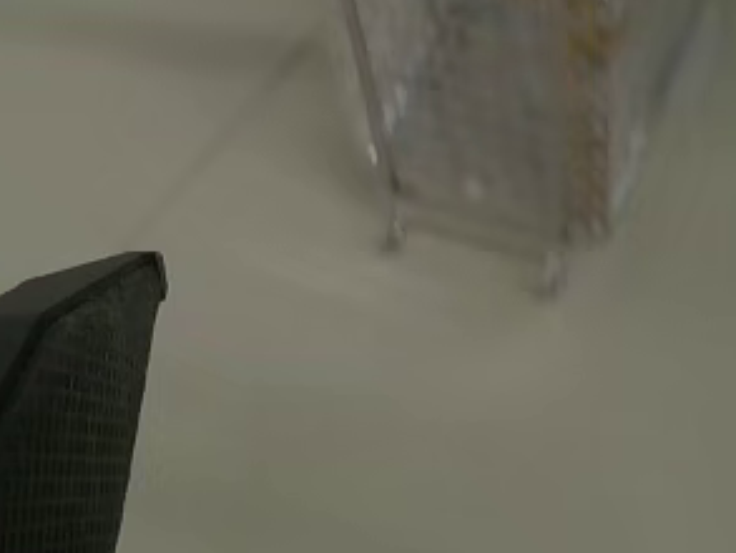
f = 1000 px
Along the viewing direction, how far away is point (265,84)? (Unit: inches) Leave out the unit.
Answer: 14.6
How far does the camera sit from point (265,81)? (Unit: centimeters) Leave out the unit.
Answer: 37.1
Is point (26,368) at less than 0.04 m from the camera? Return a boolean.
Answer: false
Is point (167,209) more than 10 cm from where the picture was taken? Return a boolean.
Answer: true
